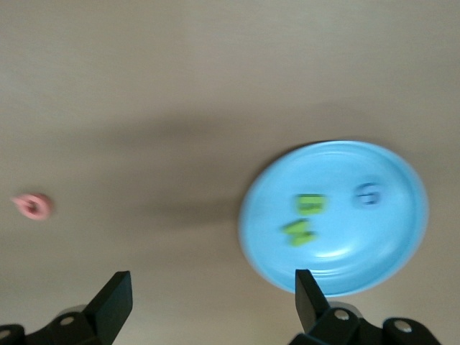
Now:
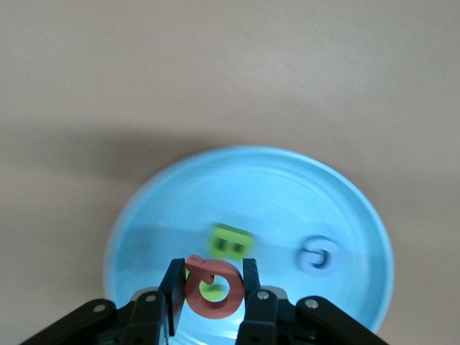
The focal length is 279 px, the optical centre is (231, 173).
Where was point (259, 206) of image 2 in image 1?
[322, 177]
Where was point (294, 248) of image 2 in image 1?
[351, 196]
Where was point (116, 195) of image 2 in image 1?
[231, 195]
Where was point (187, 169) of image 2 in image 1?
[274, 168]
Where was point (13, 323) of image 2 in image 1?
[191, 284]
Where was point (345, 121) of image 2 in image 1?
[365, 107]
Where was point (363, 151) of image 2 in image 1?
[383, 122]
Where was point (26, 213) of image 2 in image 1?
[182, 220]
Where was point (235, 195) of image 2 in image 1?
[305, 174]
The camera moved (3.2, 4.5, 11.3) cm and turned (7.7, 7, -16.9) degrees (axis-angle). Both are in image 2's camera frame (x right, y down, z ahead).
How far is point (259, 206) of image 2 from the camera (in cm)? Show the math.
Match in image 1: (322, 177)
Lens distortion: small
Without the rotation = (322, 177) rotated by (-7.7, -7, 16.9) degrees = (277, 235)
Shift in y = 235 − 206 = 29 px
Pixels from centre = 235 − 173 = 62 px
Depth = (focal length × move down − pixels from centre × move ahead) / shift = (279 × 4.5 − 62 × 11.3) / 29 = (1255.5 − 700.6) / 29 = 554.9 / 29 = 19.1 cm
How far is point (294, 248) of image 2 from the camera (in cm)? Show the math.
Match in image 1: (351, 196)
Lens distortion: small
Without the rotation = (351, 196) rotated by (-7.7, -7, 16.9) degrees = (299, 261)
Shift in y = 261 − 248 = 13 px
Pixels from centre = 261 − 173 = 88 px
Depth = (focal length × move down − pixels from centre × move ahead) / shift = (279 × 4.5 − 88 × 11.3) / 13 = (1255.5 − 994.4) / 13 = 261.1 / 13 = 20.1 cm
